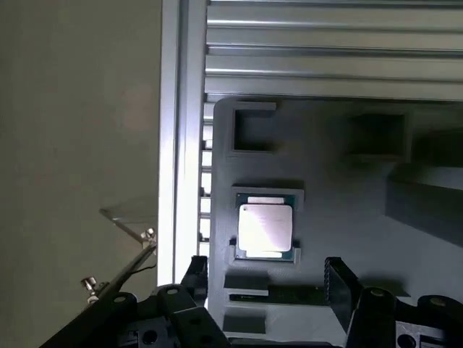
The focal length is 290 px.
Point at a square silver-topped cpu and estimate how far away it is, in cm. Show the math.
Pixel: (264, 224)
Opposite edges: (239, 228), (291, 228)
Apparent span = 291 - 239 = 52 px
Real span ≈ 4.1 cm
Depth = focal length * real span / apparent span = 290 * 4.1 / 52 = 22.9 cm
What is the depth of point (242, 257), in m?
0.227
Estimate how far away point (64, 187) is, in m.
1.102
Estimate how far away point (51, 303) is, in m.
1.135
